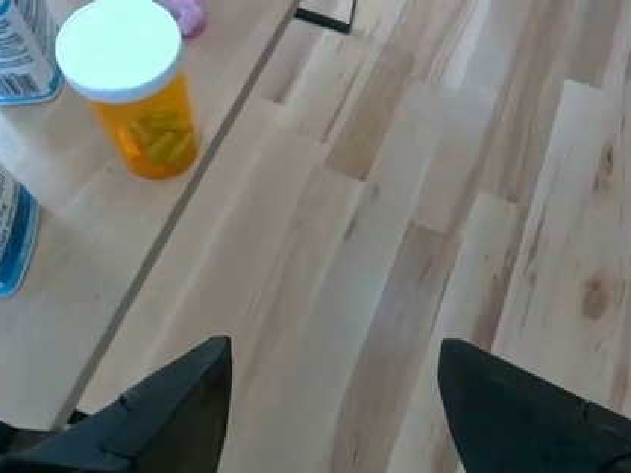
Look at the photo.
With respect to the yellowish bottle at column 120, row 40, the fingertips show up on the right side of the frame.
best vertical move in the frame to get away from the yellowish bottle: down
